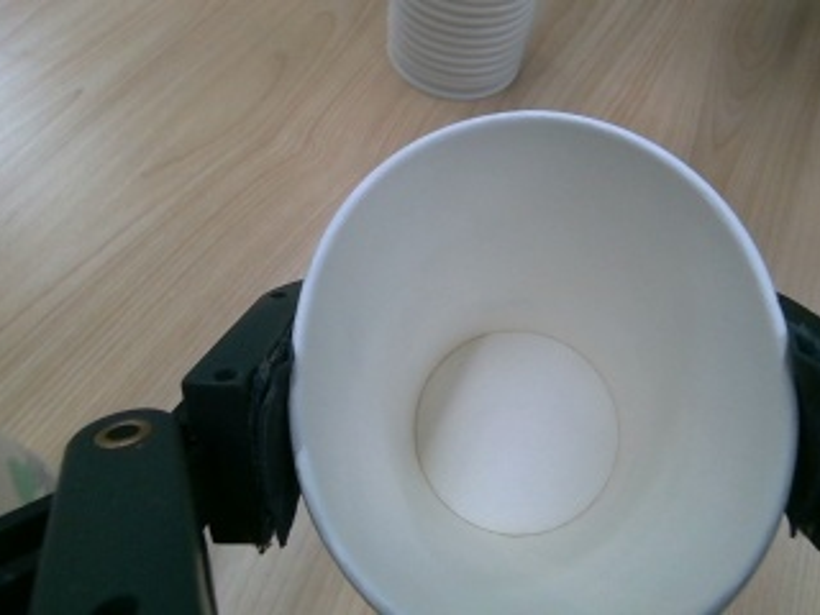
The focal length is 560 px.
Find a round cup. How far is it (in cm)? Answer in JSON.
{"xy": [547, 406], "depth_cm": 13.2}
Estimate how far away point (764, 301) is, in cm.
8.0
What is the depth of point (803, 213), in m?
0.279
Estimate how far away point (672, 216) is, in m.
0.088
